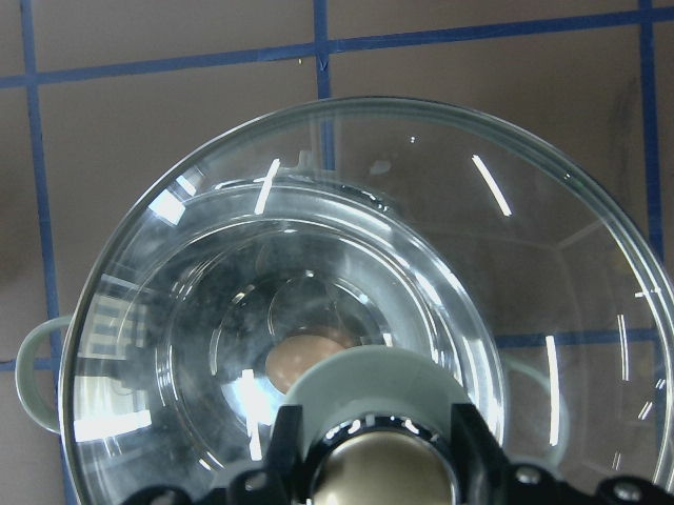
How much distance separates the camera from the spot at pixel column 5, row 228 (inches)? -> 16.1 inches
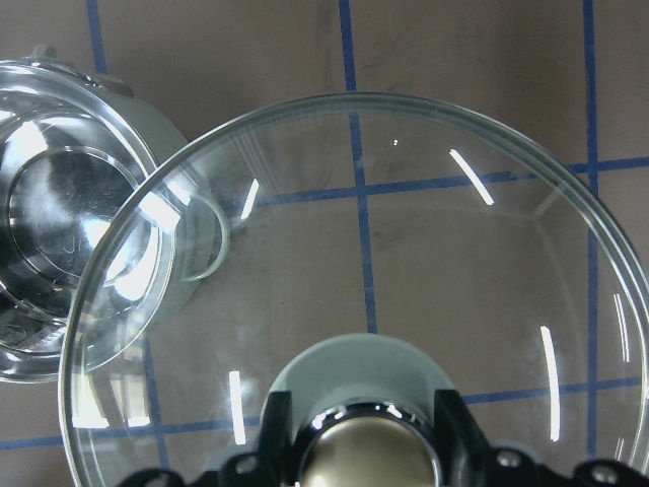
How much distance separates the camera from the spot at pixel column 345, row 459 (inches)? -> 4.6 inches
